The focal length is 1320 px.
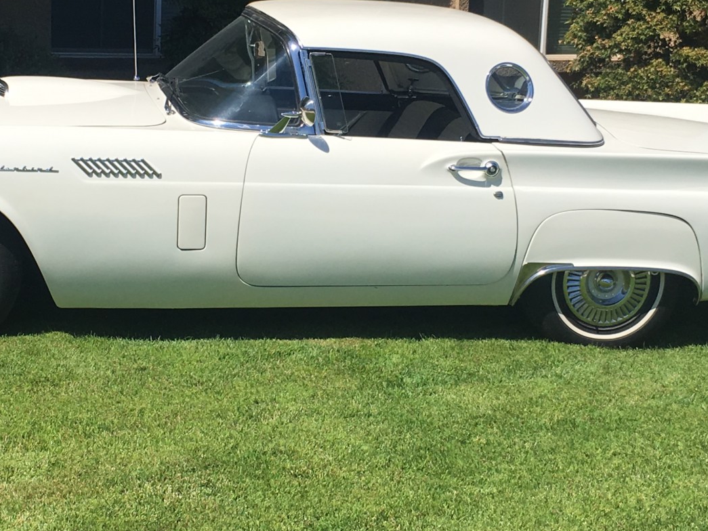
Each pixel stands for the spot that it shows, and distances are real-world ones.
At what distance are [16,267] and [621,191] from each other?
2.53 m

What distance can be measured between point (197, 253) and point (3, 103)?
3.78 ft

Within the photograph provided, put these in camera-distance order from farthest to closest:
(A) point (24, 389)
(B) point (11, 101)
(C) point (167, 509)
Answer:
1. (B) point (11, 101)
2. (A) point (24, 389)
3. (C) point (167, 509)

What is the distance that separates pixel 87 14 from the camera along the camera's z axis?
10.5 meters

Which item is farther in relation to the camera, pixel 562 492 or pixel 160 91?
pixel 160 91

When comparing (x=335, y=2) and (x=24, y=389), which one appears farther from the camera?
(x=335, y=2)

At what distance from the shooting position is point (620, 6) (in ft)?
37.1

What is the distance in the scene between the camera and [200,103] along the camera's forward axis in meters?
5.58

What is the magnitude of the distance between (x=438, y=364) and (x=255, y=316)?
3.16ft

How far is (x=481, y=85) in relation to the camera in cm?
560

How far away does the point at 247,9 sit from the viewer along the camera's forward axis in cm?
624

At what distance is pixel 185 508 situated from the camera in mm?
3998

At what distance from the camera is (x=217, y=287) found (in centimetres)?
537

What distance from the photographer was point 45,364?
5098 millimetres

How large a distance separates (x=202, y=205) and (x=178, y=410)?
36.3 inches

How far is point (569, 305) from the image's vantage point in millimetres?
5812

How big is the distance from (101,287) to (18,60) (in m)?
4.01

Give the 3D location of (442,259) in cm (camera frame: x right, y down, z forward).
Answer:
(37, -3, 552)

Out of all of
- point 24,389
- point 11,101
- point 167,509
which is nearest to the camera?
point 167,509

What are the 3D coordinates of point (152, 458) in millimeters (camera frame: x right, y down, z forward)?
(-663, 632, 4329)

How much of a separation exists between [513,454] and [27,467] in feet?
5.35

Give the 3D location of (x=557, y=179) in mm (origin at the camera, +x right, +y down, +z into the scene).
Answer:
(854, -365, 5579)

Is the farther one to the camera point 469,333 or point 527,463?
point 469,333
